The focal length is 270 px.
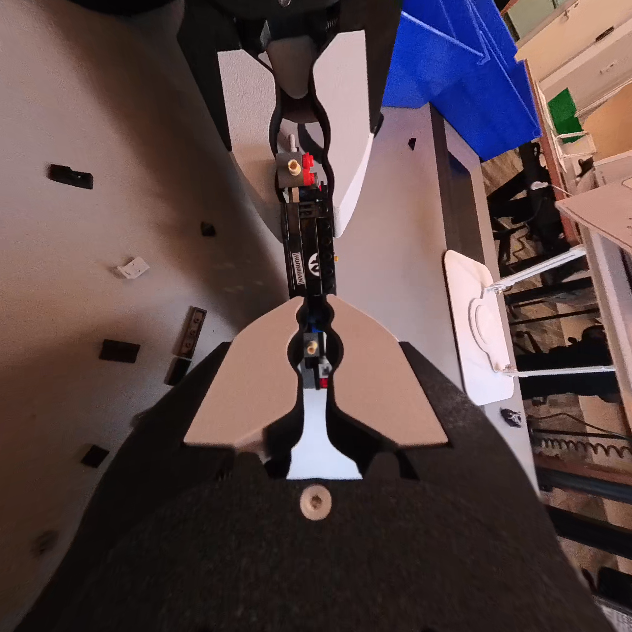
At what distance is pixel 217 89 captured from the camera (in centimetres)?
13.1

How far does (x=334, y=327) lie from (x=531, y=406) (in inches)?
120.74

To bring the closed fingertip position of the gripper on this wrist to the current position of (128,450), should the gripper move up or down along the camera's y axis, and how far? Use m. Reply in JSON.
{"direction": "down", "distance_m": 0.039}

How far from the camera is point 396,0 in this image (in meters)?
0.119

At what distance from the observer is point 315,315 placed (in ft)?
0.475

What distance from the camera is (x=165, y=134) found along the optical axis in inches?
7.18

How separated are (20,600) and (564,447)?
3771 mm

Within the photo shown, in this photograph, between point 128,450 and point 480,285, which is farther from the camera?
point 480,285

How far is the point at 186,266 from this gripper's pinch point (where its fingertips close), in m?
0.093

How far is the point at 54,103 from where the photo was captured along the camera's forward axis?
0.488 ft

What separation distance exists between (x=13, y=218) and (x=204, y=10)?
0.439 ft

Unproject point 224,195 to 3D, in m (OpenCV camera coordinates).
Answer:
(-0.069, -0.091, 0.200)

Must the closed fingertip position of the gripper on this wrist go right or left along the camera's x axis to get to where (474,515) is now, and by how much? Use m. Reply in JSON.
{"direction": "right", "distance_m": 0.029}

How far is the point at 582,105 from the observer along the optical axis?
3.699 meters

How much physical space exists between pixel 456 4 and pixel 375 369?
1.816 feet

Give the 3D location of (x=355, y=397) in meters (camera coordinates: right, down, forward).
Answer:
(0.011, 0.023, 0.075)

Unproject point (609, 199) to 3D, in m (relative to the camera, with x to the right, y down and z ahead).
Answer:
(0.296, -0.117, 0.268)

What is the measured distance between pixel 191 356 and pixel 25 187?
0.118 meters

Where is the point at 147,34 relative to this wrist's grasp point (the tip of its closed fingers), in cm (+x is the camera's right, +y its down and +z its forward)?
(-12.0, -19.3, 4.5)

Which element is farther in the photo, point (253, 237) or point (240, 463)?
point (253, 237)

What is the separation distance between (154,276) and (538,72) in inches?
233.70

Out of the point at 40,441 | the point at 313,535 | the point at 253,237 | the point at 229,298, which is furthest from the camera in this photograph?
the point at 253,237

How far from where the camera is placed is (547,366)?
1.934m

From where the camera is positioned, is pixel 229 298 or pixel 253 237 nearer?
pixel 229 298

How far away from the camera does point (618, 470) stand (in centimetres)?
159.0

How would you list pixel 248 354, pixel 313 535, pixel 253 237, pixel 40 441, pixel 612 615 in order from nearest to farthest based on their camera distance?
pixel 313 535 → pixel 248 354 → pixel 40 441 → pixel 253 237 → pixel 612 615

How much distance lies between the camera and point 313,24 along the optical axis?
0.402ft
